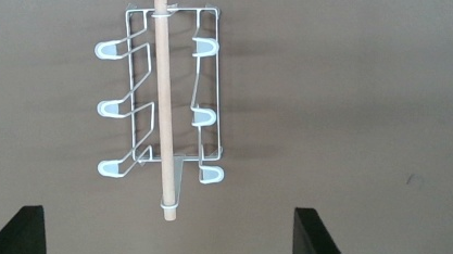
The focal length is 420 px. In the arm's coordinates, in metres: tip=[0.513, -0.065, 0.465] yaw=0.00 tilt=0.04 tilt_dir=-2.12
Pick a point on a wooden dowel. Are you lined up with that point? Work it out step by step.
Wooden dowel: pixel (160, 3)
Spot straight below the gripper: (196, 76)
Gap right in the image ≈ -0.032 m
Gap up in the image ≈ 0.100 m
Image right, in the arm's axes = (cos(yaw), sin(yaw)) = (cos(0.00), sin(0.00)) = (1.000, 0.000)
Image up, in the arm's axes = (-sin(yaw), cos(yaw)) = (0.000, 1.000)
Move = gap right × image right + gap up × image up = -0.032 × (1.000, 0.000) + 0.100 × (0.000, 1.000) = (-0.032, 0.100) m
Target = tip + move = (0.513, -0.065) + (-0.032, 0.100) = (0.481, 0.035) m
Length of the move = √((-0.032)² + 0.100²) = 0.105 m
Lined up (within 0.02 m)? 0.105 ≥ 0.02, so no
